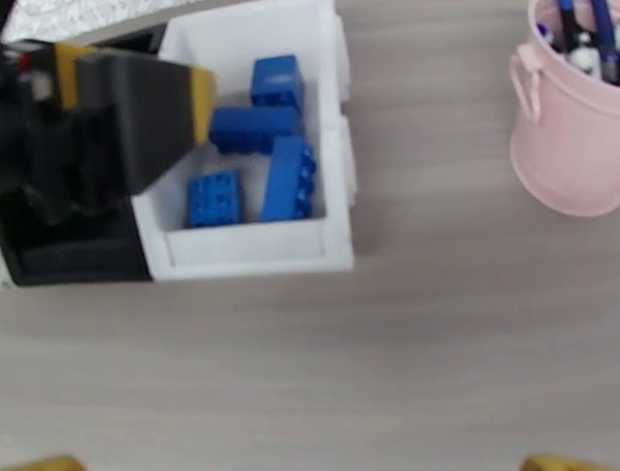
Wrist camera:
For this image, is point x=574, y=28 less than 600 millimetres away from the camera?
Yes.
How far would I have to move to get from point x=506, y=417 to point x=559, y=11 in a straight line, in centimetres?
22.6
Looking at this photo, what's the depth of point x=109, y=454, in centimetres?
27.9
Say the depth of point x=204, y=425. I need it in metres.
0.278
